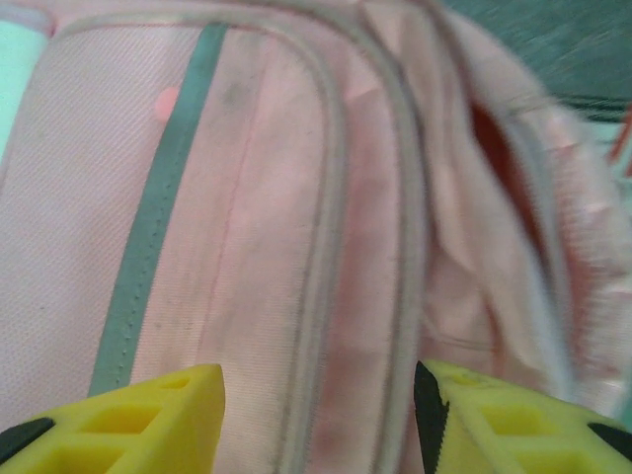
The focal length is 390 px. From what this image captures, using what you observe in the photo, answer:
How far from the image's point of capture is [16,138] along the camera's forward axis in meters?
0.155

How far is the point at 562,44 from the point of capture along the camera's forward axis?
0.698 feet

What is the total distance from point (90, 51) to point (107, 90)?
2.1cm

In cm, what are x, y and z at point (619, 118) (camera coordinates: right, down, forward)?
(13.3, -5.2, 16.6)

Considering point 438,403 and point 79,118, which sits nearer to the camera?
point 438,403

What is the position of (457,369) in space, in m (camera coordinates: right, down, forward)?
(0.031, 0.028, 0.083)

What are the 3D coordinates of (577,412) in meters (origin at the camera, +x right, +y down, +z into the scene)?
(0.045, 0.029, 0.065)

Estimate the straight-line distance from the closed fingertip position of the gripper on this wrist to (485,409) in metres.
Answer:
0.039

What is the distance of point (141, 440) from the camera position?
0.061 metres

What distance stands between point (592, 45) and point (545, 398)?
0.224 metres

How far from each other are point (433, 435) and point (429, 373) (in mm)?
12

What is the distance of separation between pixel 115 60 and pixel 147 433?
15.5cm

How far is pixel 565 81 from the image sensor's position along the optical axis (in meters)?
0.208

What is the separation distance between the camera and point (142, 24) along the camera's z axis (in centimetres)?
16.5

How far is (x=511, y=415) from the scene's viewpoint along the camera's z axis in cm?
7.0

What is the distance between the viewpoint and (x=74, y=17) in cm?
17.0

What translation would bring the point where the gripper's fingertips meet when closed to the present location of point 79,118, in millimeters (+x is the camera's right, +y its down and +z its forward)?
(-96, -83, 64)

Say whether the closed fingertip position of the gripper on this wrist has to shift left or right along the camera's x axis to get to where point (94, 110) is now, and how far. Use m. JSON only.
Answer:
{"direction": "left", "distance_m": 0.090}

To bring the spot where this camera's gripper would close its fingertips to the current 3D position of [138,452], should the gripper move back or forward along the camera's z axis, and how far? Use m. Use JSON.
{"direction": "back", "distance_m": 0.035}

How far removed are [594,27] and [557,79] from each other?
0.038m

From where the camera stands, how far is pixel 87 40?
6.48 inches

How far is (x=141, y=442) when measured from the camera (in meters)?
0.060

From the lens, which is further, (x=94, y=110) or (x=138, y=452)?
(x=94, y=110)
